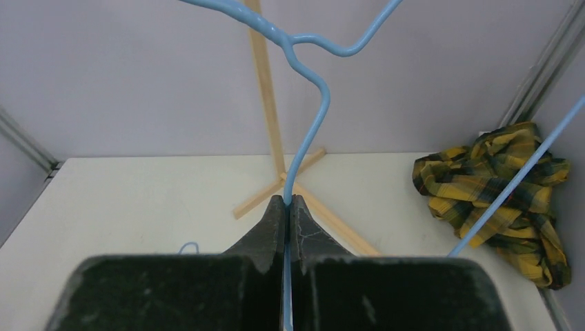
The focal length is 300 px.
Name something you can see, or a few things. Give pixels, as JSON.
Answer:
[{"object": "held hanger", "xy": [322, 114]}]

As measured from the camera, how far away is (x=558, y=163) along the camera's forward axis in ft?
1.569

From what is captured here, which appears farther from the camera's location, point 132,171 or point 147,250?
point 132,171

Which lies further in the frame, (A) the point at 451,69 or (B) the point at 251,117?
(B) the point at 251,117

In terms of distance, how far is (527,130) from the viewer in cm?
52.4

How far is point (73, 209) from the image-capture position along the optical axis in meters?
0.728

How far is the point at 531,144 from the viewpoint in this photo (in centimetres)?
52.2

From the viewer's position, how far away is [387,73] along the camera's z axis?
0.590 metres

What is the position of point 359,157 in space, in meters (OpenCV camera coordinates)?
(0.172, -0.023, 0.747)

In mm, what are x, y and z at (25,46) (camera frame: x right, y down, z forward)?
(-535, -242, 596)

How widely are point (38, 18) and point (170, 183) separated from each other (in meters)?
0.411

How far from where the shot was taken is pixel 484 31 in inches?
20.32

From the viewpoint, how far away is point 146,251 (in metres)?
0.635

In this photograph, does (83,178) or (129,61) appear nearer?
(129,61)

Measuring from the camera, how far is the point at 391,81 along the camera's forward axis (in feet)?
1.973

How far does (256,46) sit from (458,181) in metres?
0.417

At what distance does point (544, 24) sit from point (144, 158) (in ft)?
3.015

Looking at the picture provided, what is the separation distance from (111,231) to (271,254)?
73.4cm
